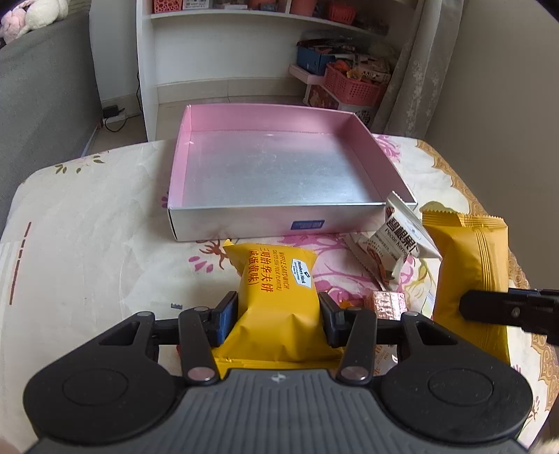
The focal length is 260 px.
<question>How far is the point at (x=183, y=98) from where the picture was taken?
A. 183.8 cm B. 100.8 cm</question>
<answer>B. 100.8 cm</answer>
<question>the depth at the point at (x=153, y=49)?
A. 69.5 cm B. 18.9 cm C. 36.3 cm D. 9.9 cm</question>
<answer>A. 69.5 cm</answer>
<question>Depth reading at the point at (x=251, y=338)?
A. 5.2 cm B. 10.9 cm</question>
<answer>B. 10.9 cm</answer>
<question>Let me know the depth of the point at (x=103, y=342).
A. 6.8 cm B. 3.4 cm</question>
<answer>A. 6.8 cm</answer>
